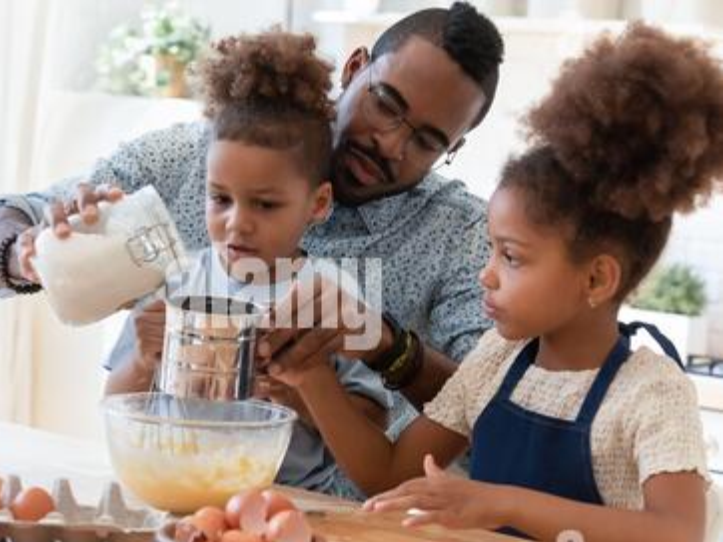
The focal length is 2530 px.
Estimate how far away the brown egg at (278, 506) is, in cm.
258.5
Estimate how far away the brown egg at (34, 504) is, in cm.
267.2
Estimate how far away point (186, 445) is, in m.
2.798
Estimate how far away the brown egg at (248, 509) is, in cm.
255.0
